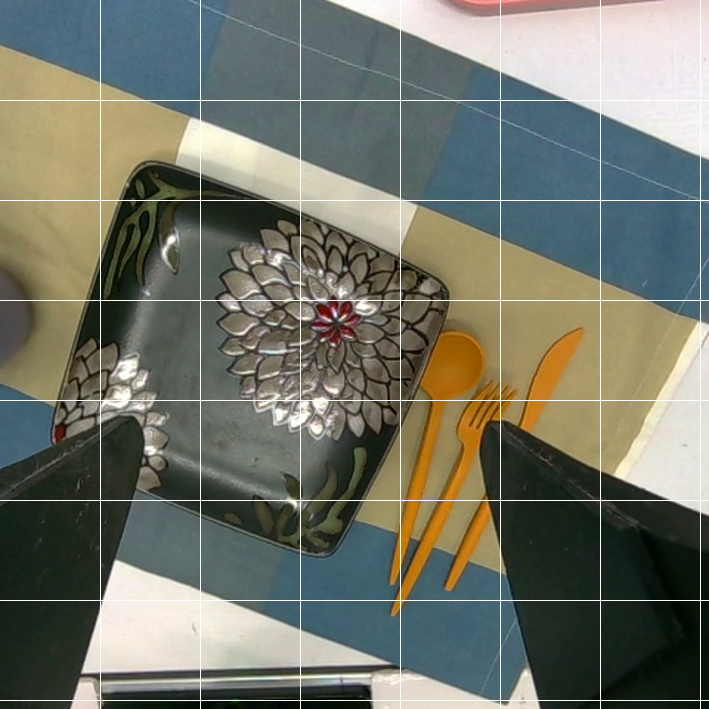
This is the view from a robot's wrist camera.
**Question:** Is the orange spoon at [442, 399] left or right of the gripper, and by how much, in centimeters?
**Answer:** right by 7.1

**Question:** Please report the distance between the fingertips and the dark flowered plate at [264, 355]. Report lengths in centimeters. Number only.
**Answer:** 20.2

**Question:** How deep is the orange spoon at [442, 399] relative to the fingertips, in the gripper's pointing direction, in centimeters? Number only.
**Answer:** 12.4

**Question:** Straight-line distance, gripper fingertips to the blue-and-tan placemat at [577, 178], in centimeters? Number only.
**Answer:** 25.2

